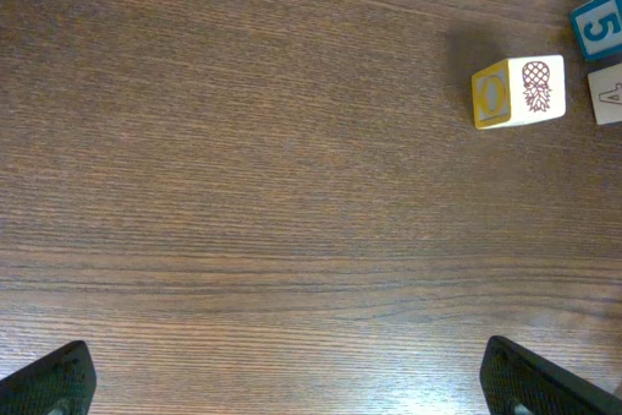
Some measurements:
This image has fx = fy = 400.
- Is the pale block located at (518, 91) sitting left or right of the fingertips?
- Right
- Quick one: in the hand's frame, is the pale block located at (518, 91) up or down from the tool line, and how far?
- 45 mm up
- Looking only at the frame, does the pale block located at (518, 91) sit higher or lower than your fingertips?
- Higher
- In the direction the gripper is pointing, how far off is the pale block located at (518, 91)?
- 128 mm
